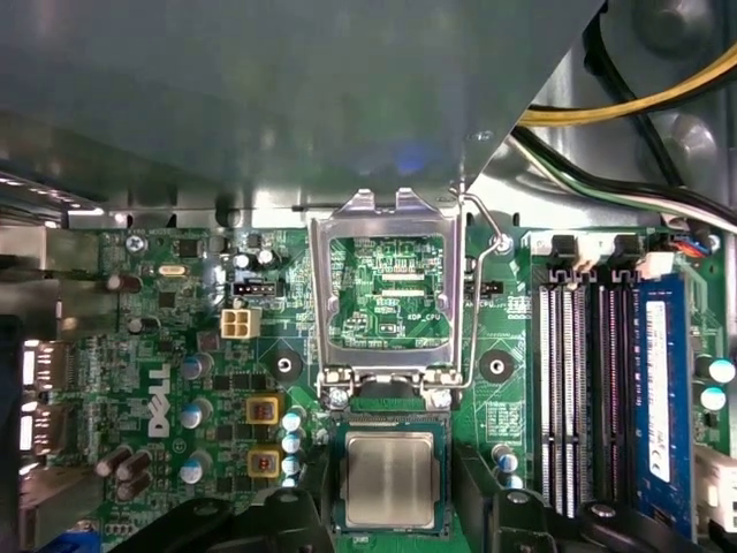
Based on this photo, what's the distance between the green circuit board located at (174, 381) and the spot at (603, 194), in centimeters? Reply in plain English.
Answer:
~16.6 centimetres
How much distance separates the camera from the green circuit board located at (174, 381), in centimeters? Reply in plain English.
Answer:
Depth: 16.5 centimetres.
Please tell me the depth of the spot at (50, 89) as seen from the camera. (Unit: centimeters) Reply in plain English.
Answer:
That's 7.6 centimetres.
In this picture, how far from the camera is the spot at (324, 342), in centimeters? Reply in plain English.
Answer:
Maybe 15.5 centimetres.
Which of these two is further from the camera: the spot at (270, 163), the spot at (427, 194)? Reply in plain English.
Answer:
The spot at (427, 194), it's more distant.
